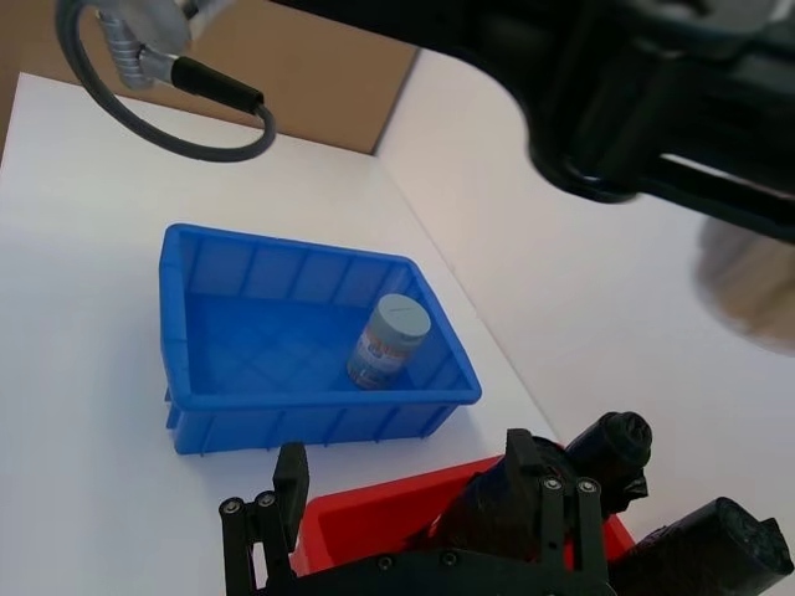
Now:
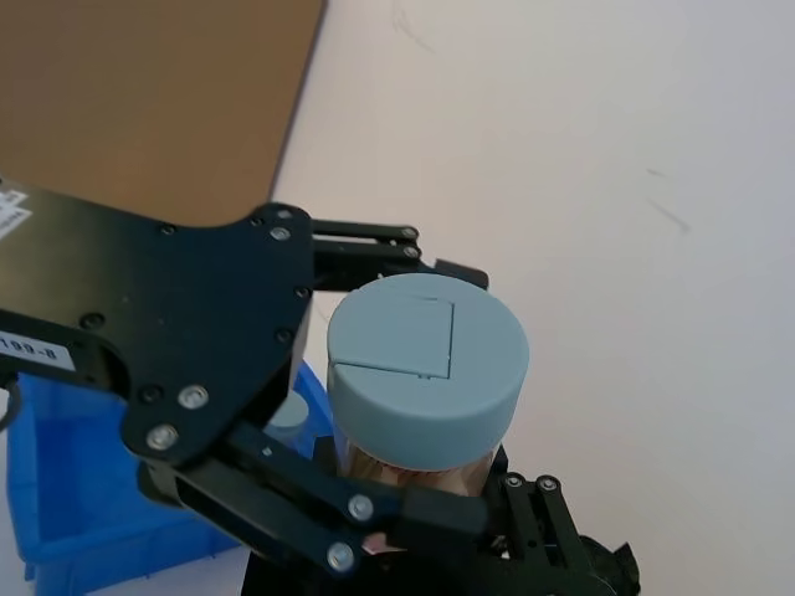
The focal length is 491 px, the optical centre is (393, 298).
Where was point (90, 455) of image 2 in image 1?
[218, 330]
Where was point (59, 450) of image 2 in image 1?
[192, 320]
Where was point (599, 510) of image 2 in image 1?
[728, 480]
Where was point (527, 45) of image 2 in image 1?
out of view
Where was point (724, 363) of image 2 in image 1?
out of view
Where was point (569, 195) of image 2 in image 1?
hidden
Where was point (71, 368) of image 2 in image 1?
moved
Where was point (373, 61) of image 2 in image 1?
out of view
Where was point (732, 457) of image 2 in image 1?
out of view
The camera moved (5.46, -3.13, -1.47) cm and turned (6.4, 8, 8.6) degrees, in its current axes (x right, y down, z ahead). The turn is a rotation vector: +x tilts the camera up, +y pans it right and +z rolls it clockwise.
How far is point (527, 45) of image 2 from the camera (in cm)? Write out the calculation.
In image 1: out of view, so can't triangulate
Estimated depth ≈ 45.8 cm
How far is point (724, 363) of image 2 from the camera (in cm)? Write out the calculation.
In image 1: out of view, so can't triangulate
Estimated depth ≈ 34.3 cm
